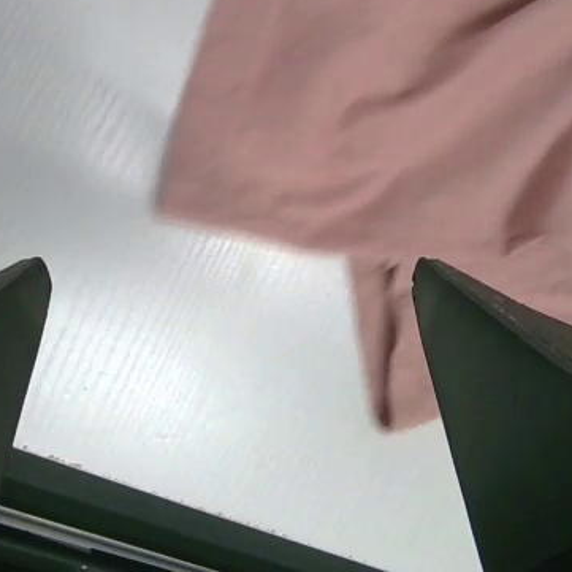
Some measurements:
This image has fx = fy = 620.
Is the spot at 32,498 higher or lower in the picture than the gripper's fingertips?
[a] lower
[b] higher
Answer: a
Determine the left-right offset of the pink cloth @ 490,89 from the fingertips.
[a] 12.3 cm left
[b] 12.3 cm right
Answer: b
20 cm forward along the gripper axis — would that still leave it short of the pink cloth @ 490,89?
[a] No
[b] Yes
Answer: a
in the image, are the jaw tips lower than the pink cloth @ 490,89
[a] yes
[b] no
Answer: a
